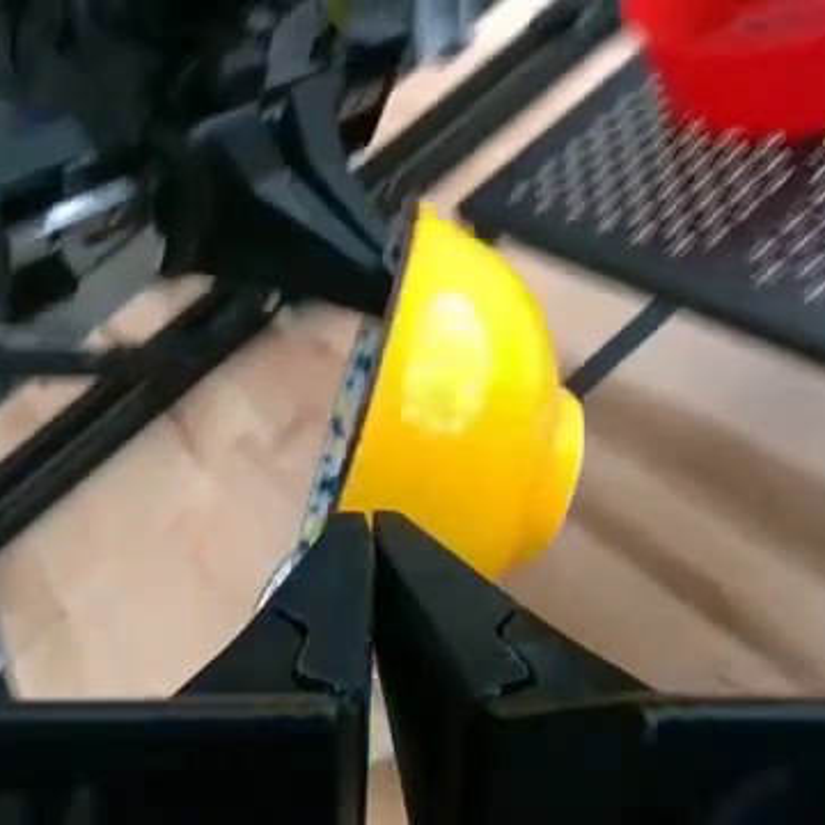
For alignment with the red mini bowl at pixel x=773, y=67, how should the TCP move sideways and vertically in the tool frame? Give it in meters. Format: JSON Positive means left and up.
=> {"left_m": -0.146, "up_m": 0.079}
how far is the red mini bowl at pixel x=773, y=67 in front of gripper along the direction its pointing
Give it in meters. Format: JSON
=> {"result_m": 0.178}
